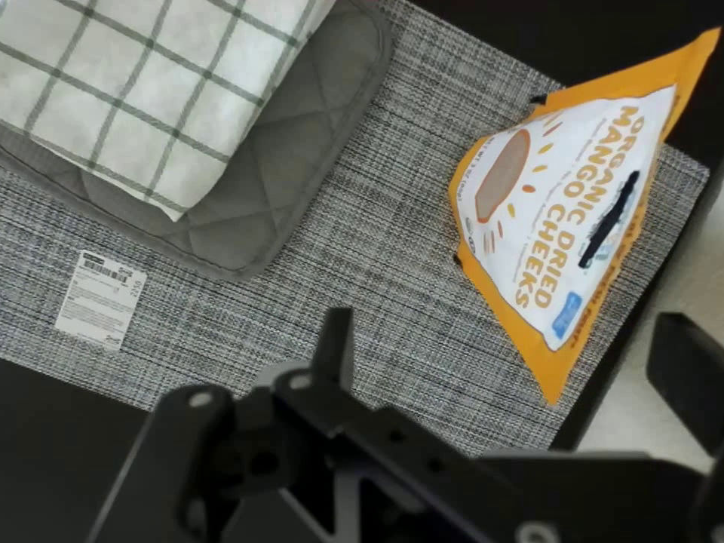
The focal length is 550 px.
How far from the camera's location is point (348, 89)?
35.1 cm

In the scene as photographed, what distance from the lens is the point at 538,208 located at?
0.266m

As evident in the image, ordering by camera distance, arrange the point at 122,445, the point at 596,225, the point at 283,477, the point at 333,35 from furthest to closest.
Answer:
1. the point at 122,445
2. the point at 333,35
3. the point at 596,225
4. the point at 283,477

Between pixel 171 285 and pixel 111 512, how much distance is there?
1.050ft

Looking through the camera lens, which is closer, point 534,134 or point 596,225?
point 596,225

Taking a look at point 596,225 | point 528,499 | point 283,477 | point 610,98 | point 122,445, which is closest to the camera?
point 528,499

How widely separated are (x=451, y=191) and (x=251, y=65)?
14.7 cm

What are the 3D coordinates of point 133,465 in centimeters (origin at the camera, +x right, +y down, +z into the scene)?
(-3.7, 3.2, 9.3)

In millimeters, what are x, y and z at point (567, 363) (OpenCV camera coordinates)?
(79, 35, 208)

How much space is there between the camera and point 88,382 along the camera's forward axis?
40.3 cm

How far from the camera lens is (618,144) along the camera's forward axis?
238mm

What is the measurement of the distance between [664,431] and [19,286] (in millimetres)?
440

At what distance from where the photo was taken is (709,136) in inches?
14.62

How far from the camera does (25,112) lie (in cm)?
32.4

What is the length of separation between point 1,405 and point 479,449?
0.348m

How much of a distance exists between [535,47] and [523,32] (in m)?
0.013

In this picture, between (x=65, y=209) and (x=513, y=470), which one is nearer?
(x=513, y=470)

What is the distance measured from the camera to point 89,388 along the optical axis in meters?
0.403

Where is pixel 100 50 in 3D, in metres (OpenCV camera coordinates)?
(-0.148, -0.126, 0.326)

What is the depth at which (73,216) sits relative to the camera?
0.376m

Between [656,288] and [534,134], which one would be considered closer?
[534,134]

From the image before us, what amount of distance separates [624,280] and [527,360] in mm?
186

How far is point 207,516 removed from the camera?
9.0 cm
